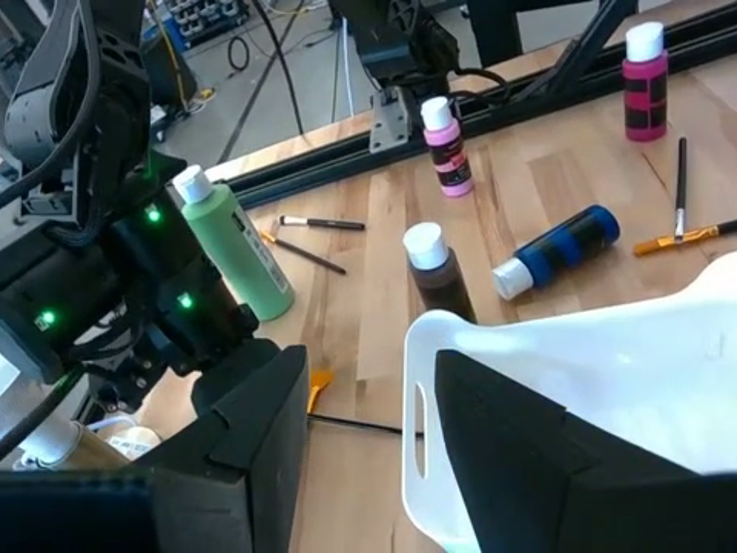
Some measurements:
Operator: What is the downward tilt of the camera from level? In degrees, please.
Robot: 40
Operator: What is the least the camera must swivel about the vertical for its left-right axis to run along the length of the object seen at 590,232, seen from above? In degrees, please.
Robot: 24
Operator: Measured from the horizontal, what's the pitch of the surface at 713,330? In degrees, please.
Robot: 85
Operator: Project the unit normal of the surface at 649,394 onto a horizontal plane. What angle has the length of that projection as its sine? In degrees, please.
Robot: 9
